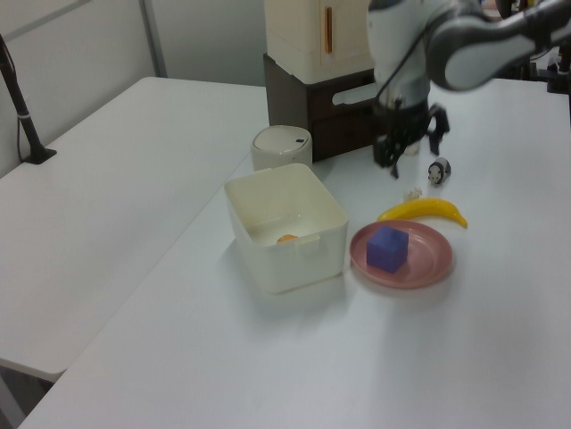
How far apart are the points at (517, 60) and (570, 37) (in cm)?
7.3
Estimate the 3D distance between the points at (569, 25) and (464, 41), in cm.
13.8
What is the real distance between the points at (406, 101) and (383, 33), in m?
0.13
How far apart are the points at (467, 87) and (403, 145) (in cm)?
21.7
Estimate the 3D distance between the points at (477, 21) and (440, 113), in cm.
24.5
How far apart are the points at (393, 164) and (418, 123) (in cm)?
9.8
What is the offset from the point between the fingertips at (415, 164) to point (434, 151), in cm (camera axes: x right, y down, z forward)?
3.7, -2.4, -0.4
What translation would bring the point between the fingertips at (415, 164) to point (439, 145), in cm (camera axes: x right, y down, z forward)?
4.3, -3.5, -1.1
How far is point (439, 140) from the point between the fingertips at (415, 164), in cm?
6.2
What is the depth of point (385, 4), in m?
0.79
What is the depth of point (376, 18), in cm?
80.8
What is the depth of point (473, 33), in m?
0.73
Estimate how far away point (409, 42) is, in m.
0.82
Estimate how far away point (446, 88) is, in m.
0.79
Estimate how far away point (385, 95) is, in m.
0.90
